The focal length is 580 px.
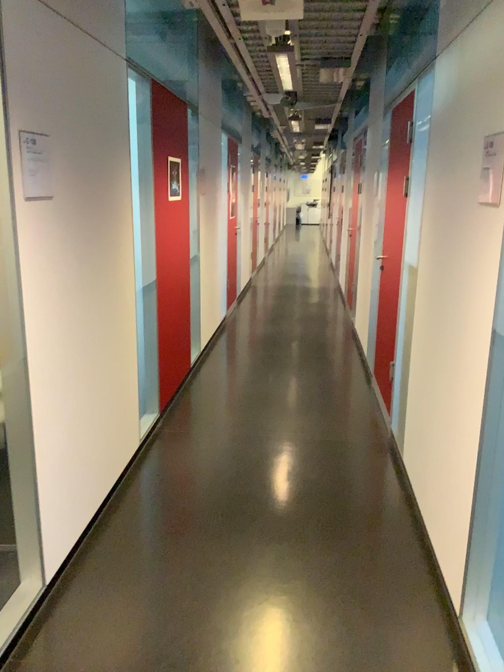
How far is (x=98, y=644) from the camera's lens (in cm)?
201

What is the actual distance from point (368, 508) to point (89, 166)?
2.07 m

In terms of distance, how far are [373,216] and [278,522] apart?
2.64 m

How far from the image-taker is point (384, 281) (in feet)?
14.2

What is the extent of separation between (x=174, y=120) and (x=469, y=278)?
9.14ft

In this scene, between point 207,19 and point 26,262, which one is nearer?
point 26,262

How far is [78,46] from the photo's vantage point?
7.45ft

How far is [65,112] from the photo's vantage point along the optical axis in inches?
84.9

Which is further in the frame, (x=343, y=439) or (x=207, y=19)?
(x=343, y=439)

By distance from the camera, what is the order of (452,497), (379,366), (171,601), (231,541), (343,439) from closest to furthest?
(452,497) < (171,601) < (231,541) < (343,439) < (379,366)

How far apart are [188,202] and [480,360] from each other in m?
3.04

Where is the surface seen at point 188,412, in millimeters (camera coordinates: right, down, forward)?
(-458, 549, 4175)

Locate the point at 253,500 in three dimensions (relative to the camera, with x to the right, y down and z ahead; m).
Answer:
(0.01, 0.84, 2.98)

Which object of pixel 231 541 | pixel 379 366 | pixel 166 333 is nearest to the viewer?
pixel 231 541

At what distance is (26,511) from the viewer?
2.11 meters

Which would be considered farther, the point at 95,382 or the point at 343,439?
the point at 343,439

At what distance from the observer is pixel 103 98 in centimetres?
258

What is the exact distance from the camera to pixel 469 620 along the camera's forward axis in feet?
6.71

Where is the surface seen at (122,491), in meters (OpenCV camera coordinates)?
(-0.67, 0.81, 3.03)

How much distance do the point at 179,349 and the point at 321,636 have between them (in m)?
2.70

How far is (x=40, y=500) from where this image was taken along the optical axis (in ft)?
6.90

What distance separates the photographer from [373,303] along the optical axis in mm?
4535

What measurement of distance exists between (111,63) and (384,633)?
8.72 ft
